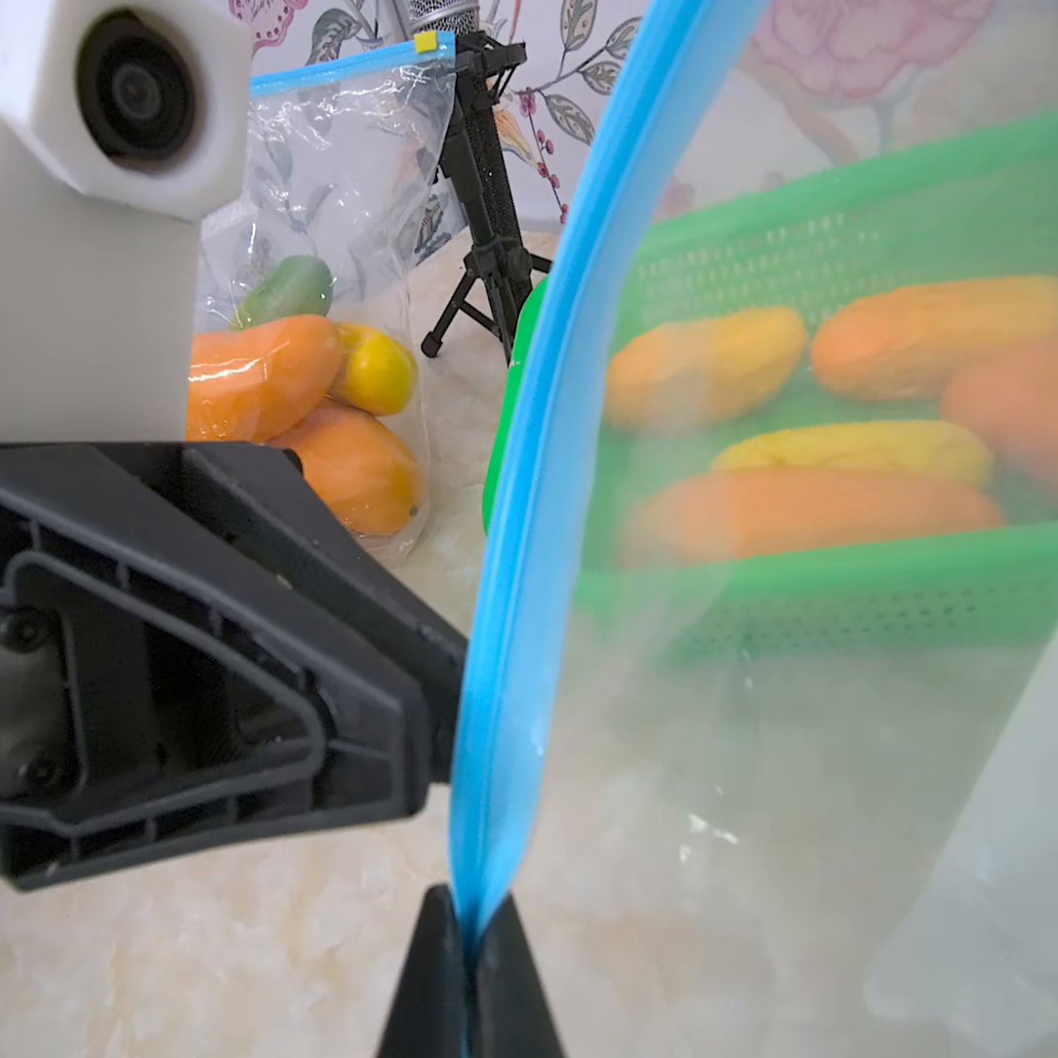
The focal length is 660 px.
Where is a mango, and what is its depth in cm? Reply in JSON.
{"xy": [898, 341], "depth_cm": 32.3}
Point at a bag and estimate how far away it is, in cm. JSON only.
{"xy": [305, 369], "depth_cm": 37.6}
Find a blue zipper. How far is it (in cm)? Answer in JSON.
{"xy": [397, 56], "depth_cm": 39.3}
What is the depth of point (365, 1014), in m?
0.267
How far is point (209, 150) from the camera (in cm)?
11.1
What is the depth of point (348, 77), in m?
0.397
